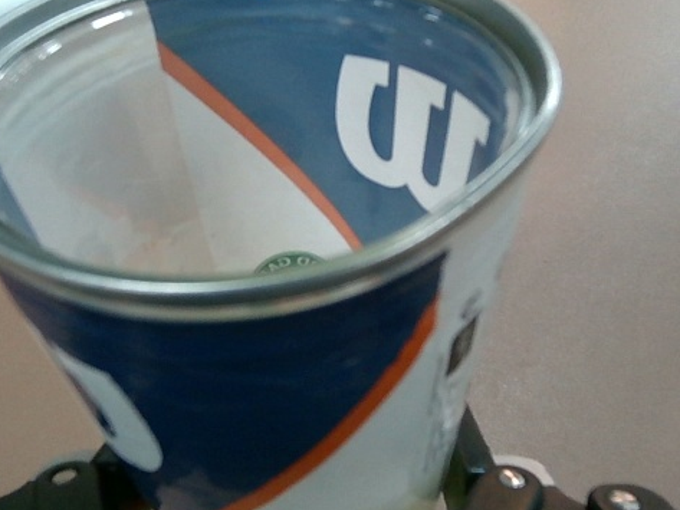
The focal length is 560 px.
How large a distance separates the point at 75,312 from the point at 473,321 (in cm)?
6.3

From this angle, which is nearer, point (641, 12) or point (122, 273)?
point (122, 273)

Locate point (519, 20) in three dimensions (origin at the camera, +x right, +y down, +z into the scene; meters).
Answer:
(0.034, -0.044, 0.102)

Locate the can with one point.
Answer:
(293,408)

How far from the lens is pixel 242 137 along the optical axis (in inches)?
5.69

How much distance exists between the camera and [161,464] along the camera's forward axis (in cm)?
9.0

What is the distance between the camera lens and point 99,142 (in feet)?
0.41

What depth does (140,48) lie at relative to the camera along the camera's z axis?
4.87 inches

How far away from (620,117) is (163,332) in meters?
0.42

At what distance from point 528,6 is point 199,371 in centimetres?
56.7

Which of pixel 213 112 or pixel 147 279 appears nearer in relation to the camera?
pixel 147 279

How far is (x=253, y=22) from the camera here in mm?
129

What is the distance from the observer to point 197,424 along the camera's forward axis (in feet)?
0.26

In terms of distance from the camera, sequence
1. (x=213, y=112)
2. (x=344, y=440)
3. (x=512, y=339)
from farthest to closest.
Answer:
(x=512, y=339) > (x=213, y=112) > (x=344, y=440)

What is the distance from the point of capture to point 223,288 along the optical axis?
2.45 inches

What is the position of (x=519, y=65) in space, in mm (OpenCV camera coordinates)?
(33, -35, 102)

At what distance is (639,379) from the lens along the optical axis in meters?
0.26
